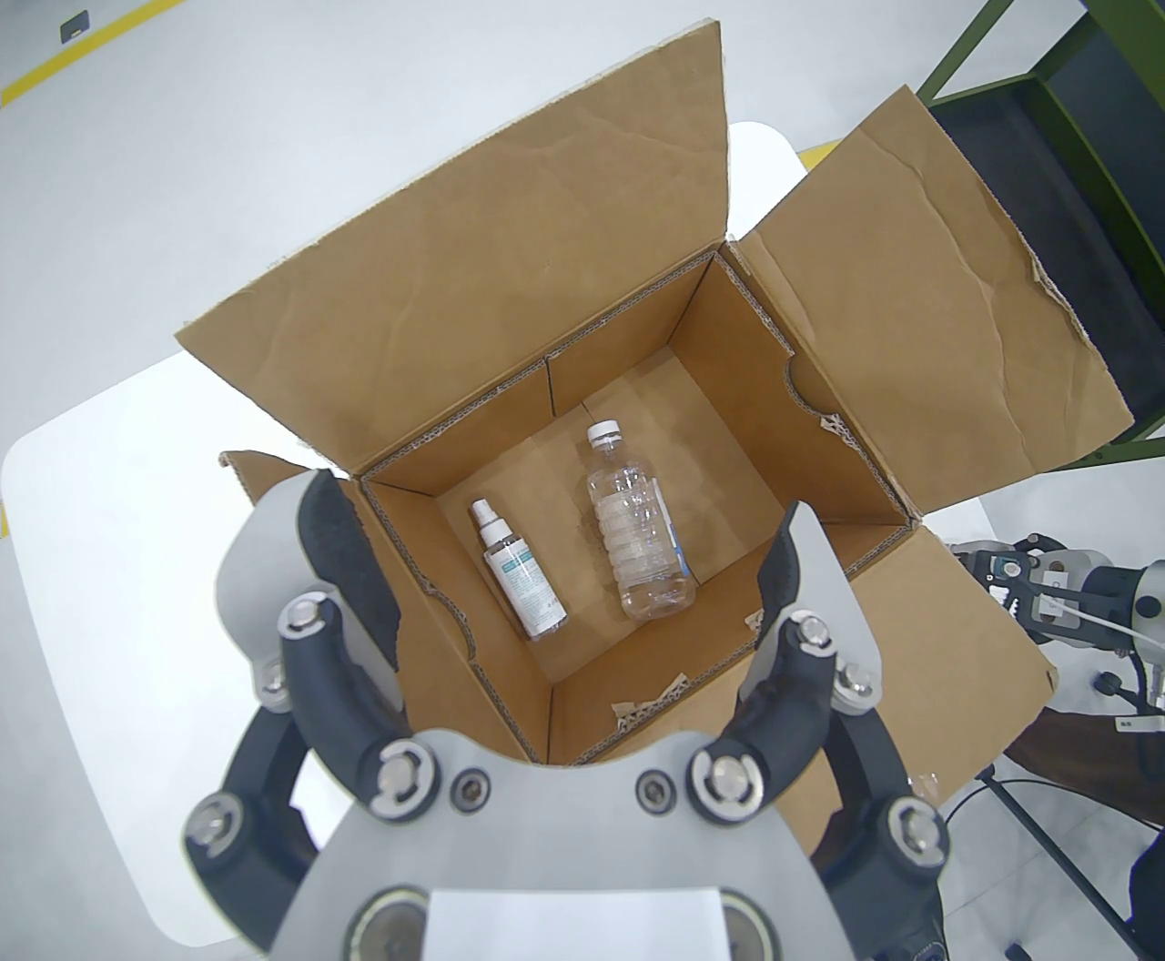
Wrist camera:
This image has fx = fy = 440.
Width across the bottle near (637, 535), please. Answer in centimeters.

6.5

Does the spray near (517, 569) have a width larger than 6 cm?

no

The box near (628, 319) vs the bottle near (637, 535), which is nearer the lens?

box

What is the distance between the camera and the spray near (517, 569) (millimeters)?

390

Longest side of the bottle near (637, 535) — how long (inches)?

7.2

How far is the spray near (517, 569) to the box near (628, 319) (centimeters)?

22.9

